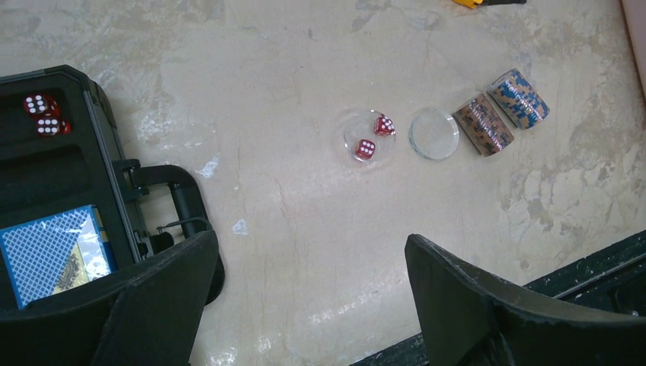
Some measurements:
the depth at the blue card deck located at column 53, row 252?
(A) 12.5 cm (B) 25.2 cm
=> B
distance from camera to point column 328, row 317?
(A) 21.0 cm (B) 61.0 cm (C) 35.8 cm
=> C
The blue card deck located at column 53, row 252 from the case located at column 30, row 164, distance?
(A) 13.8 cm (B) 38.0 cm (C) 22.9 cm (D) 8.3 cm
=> D
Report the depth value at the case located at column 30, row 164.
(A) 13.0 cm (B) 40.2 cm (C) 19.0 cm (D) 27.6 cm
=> D
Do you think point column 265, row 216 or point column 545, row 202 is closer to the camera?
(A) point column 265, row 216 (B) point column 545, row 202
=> A
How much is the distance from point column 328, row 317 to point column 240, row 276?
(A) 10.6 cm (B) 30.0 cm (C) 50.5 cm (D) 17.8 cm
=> A
